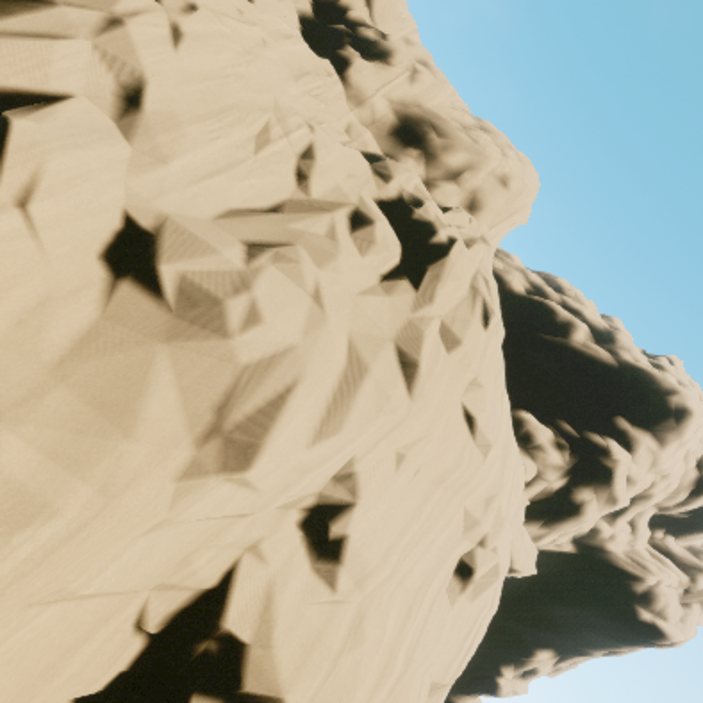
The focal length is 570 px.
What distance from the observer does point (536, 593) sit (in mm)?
38008

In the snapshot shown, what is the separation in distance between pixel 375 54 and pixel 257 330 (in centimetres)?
1828

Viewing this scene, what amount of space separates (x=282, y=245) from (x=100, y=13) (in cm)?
553

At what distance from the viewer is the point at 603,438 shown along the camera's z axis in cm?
3028

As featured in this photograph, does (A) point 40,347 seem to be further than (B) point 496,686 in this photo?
No

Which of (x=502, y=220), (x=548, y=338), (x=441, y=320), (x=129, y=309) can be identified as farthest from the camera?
(x=548, y=338)

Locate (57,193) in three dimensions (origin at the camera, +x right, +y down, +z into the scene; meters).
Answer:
(-4.61, -2.55, 9.23)

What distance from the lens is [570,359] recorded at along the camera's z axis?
3136 cm

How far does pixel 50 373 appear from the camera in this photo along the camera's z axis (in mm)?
8245

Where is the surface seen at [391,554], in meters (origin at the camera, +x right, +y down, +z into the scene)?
(0.92, 4.25, 12.86)

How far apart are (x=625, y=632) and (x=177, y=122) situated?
4099 centimetres

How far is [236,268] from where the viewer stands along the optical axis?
1065cm

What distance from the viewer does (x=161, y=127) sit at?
1098 cm

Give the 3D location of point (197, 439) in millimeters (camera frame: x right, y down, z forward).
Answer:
(-2238, 1241, 8915)

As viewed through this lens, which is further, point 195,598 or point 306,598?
point 306,598

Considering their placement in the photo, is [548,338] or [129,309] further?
[548,338]

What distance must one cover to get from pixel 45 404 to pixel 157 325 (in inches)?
82.5

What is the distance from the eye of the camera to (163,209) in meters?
10.5

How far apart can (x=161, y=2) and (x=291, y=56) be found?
20.4ft

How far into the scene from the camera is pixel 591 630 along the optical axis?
39.4 meters

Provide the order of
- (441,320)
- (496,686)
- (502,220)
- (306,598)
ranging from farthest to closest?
(496,686)
(502,220)
(441,320)
(306,598)

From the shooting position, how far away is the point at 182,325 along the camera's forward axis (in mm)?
9693

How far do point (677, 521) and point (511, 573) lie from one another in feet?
73.5
